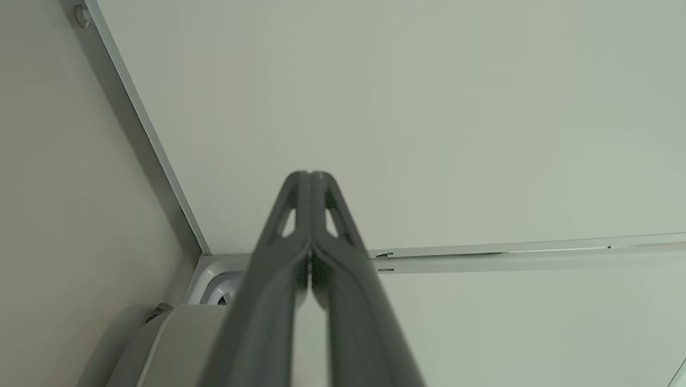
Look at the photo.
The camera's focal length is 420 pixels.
Q: Say whether pixel column 525, row 341 is located less than 0.87 meters from the camera that shot this. Return a boolean.
A: False
Q: Does pixel column 454, row 40 appear closer to the camera than pixel column 440, row 344 in this picture? Return a boolean.
A: True
Q: Now determine: pixel column 550, row 274 or pixel column 152, row 77, which is farther from the camera? Reply in plain English.
A: Pixel column 550, row 274, I'd say.
Q: Pixel column 454, row 40 is how far from pixel column 440, row 344? Answer in metres. No need to be exact. Reply in plain English.
A: ~0.82 meters
Q: Distance from pixel column 552, row 17 to pixel column 550, row 274? Answer in metres. No need to be exact. Reply in plain English.
A: Approximately 0.57 meters.
Q: Give an estimate of the distance between pixel column 525, row 341 and pixel column 143, row 73. Answer in metres. No need to be exact. Reply in plain English.
A: Close to 1.08 meters.
